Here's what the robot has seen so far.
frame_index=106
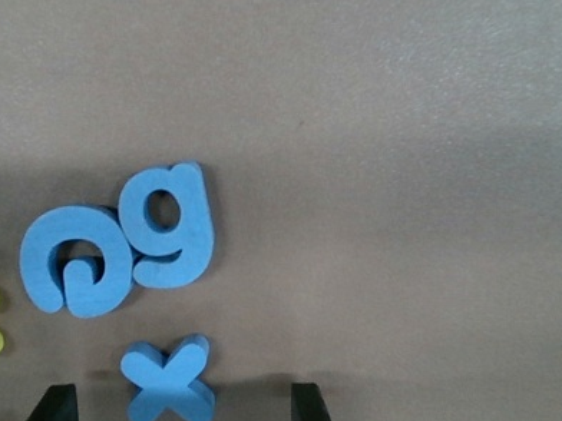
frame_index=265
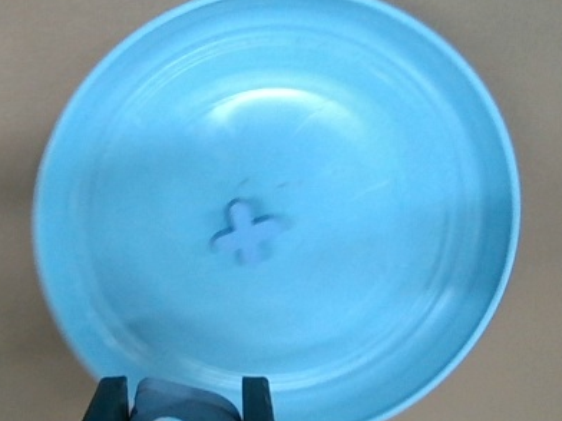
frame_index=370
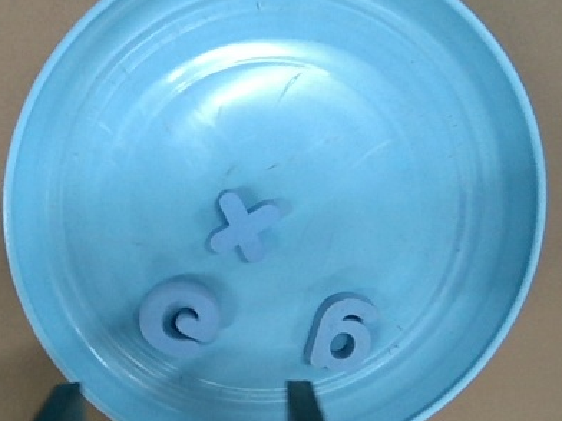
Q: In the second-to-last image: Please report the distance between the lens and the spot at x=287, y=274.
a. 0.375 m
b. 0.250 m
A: b
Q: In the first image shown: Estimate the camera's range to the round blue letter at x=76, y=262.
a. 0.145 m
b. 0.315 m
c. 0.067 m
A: a
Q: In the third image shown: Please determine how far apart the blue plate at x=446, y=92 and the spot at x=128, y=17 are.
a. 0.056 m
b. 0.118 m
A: b
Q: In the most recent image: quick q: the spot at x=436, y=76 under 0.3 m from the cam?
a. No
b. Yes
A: b
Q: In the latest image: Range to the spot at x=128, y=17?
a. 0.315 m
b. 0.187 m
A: b
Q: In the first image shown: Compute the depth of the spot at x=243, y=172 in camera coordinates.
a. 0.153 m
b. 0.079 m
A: a
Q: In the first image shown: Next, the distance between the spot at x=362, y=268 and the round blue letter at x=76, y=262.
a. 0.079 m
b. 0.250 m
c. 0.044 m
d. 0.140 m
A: a
